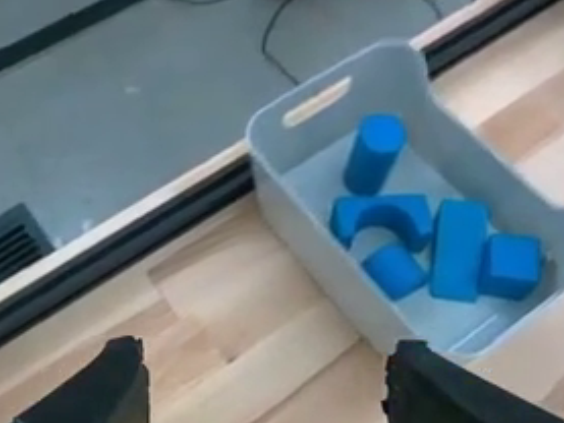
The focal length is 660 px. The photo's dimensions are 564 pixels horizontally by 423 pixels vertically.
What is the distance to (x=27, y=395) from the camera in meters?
0.401

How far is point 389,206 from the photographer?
0.451 meters

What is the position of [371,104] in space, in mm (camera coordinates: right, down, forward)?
(63, -77, 494)

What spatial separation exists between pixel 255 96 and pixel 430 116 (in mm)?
1179

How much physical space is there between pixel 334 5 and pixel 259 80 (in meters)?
0.322

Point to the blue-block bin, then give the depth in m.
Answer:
(310, 94), 0.442 m

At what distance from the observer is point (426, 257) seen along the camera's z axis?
0.458m

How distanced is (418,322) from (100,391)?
37.7cm

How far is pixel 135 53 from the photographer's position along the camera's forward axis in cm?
168.4

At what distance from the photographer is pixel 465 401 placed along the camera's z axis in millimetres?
82

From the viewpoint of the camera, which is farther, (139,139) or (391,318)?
(139,139)

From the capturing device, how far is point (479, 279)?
17.15 inches

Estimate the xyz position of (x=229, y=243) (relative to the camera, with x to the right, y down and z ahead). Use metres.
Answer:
(-0.039, 0.023, 0.464)

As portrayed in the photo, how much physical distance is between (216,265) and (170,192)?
63mm

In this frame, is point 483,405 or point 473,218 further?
point 473,218

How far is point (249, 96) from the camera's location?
63.77 inches

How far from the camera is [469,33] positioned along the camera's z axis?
0.556 meters

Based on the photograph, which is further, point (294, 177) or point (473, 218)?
point (294, 177)
